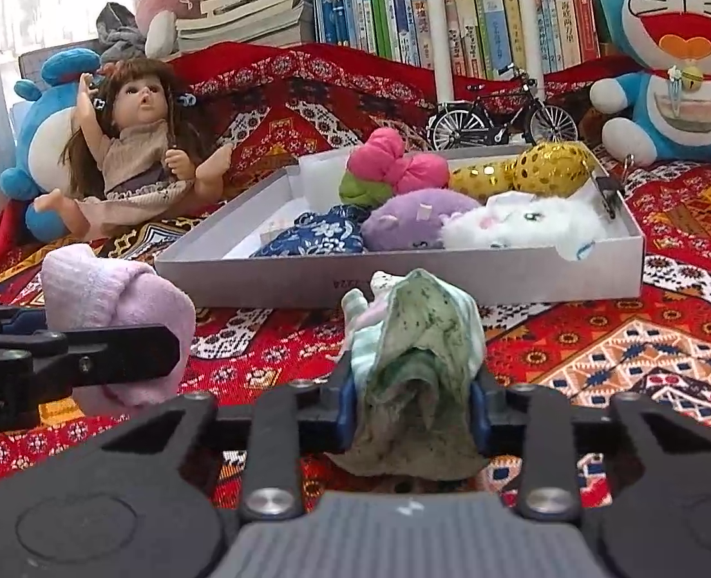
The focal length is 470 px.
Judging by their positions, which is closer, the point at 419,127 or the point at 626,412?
the point at 626,412

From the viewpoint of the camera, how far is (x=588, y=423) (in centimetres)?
8.2

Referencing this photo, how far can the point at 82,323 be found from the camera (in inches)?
6.03

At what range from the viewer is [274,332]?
0.878ft

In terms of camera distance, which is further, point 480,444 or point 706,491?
point 480,444

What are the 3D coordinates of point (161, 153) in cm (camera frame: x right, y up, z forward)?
(-21.7, 14.4, 48.4)

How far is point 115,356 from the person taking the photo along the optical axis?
0.136 meters

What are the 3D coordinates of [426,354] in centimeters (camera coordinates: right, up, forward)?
(1.7, -1.6, 11.5)

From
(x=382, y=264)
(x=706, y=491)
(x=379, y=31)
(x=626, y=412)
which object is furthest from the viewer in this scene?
(x=379, y=31)

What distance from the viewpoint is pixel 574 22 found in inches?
18.74

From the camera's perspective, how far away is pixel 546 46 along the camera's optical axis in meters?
0.496

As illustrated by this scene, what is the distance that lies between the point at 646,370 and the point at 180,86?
0.595 meters

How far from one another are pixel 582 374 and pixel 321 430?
0.135 meters

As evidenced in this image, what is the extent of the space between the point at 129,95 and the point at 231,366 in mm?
406

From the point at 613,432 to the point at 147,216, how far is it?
1.589 feet

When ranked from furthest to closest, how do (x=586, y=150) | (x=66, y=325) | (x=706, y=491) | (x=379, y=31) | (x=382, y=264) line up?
1. (x=379, y=31)
2. (x=586, y=150)
3. (x=382, y=264)
4. (x=66, y=325)
5. (x=706, y=491)

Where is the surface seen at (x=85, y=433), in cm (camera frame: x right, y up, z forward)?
(-13.8, -7.5, 20.9)

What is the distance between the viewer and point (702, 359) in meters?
0.166

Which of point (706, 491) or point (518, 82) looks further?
point (518, 82)

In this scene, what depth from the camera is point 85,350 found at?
12.7 centimetres

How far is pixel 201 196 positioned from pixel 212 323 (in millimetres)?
246

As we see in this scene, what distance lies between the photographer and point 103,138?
492 mm

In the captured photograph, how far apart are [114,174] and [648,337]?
528 mm
